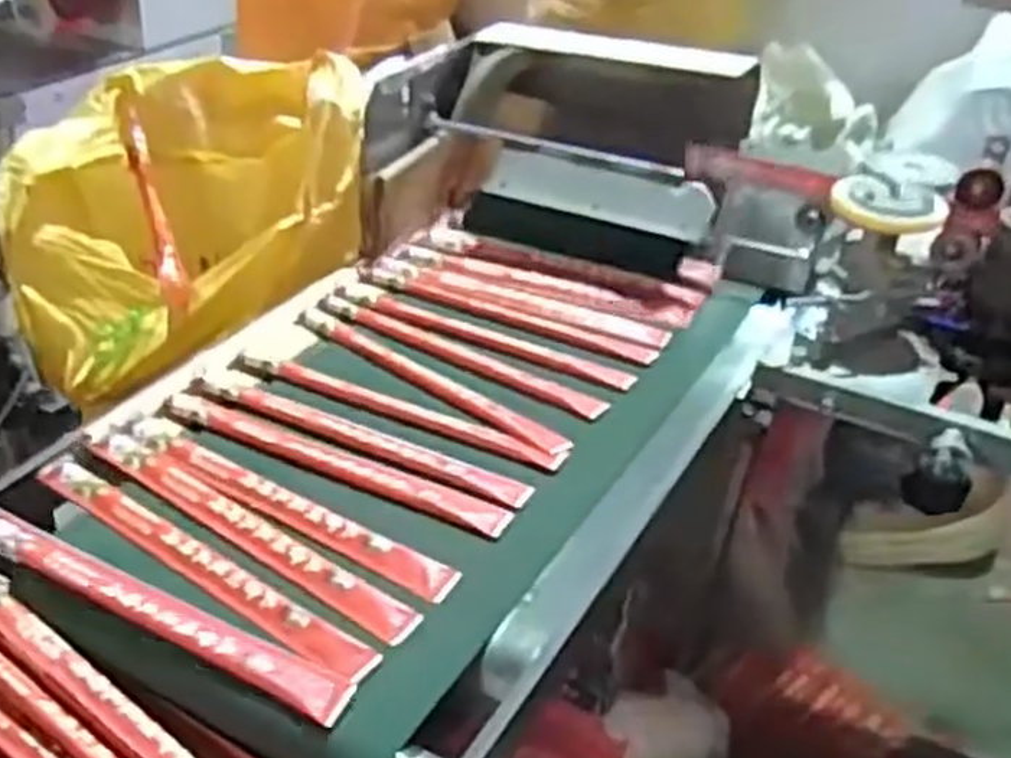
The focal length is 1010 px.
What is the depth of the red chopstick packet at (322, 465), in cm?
76.5
